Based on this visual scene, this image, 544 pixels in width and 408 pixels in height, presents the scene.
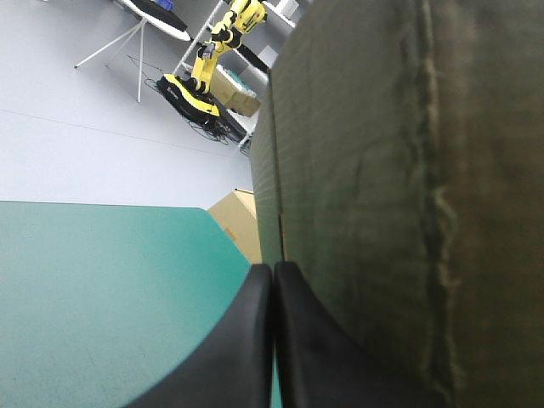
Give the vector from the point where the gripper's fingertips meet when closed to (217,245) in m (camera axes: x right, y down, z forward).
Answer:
(-0.120, 0.112, 0.847)

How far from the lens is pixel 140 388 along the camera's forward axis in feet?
1.792

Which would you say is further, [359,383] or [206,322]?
[206,322]

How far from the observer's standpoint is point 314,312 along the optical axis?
0.289 ft

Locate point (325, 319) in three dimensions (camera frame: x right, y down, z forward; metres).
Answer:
(0.011, 0.028, 0.086)

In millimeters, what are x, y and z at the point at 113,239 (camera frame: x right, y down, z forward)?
(-272, 99, 740)

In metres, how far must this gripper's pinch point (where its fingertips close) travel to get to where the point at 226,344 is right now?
0.044

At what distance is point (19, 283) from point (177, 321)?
24.1 centimetres

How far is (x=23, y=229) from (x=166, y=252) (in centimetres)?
25.7

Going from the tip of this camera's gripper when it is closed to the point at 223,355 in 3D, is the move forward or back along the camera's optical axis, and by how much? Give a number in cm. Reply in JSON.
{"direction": "back", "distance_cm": 4.7}

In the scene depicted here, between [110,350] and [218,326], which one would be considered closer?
[218,326]

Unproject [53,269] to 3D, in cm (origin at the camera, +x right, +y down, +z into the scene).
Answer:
(-30.5, 12.3, 60.4)

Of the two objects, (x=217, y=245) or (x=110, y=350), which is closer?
(x=110, y=350)

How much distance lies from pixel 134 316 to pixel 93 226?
18.7 cm

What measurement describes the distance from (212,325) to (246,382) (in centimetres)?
71.6

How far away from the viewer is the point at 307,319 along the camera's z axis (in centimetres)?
8.5

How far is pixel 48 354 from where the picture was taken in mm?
500

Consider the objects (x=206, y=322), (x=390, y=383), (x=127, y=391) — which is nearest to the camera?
(x=390, y=383)

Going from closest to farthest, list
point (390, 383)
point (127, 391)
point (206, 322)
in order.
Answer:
point (390, 383)
point (127, 391)
point (206, 322)

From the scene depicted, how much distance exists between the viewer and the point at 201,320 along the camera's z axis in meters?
0.732

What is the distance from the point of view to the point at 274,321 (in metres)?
0.103

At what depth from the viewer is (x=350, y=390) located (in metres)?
0.062

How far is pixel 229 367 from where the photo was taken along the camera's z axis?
6.9cm

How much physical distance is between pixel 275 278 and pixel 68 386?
0.489 metres

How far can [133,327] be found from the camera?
0.616 m
